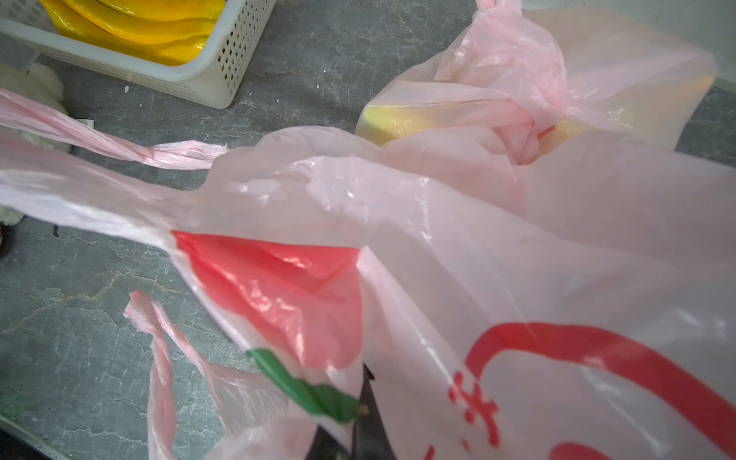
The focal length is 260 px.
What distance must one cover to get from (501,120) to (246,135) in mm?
292

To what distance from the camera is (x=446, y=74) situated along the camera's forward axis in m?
0.20

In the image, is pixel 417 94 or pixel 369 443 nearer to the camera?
pixel 369 443

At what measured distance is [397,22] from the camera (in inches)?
14.38

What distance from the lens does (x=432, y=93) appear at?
7.48 inches

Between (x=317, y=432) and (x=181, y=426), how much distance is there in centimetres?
31.4

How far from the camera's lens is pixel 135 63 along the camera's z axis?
9.39 inches

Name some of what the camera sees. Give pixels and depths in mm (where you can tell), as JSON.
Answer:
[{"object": "pink plastic bag", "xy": [518, 259]}, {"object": "knotted bag", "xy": [558, 79], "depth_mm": 170}]

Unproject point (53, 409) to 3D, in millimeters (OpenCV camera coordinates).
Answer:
(-328, 182, 280)

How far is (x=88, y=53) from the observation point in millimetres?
245

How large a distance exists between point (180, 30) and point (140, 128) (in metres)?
0.13

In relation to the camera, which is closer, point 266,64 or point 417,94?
point 417,94

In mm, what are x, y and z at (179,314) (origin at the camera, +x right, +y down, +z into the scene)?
(-202, 90, 297)

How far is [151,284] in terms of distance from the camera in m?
0.30

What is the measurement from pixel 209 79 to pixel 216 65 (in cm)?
1.8

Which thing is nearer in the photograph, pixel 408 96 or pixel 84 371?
pixel 408 96

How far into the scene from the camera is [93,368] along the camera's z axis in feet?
0.94

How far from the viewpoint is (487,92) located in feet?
0.57
